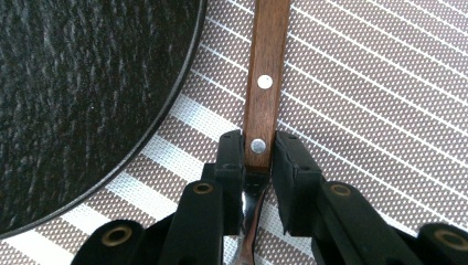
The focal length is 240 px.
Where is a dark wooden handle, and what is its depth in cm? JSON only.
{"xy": [261, 124], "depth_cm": 9.0}
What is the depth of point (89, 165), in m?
0.095
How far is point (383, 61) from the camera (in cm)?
11.5
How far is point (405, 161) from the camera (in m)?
0.112
